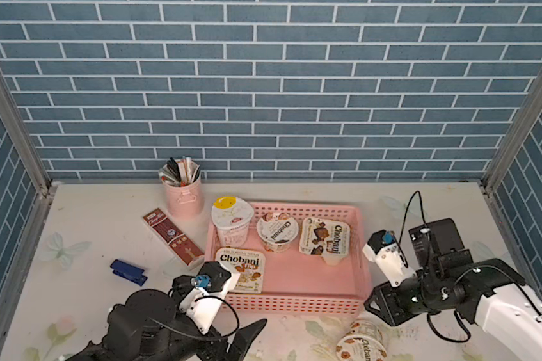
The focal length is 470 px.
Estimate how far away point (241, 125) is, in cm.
113.5
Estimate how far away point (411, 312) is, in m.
0.738
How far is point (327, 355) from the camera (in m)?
0.933
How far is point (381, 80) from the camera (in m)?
1.041
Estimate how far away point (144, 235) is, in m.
1.118
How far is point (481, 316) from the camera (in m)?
0.575
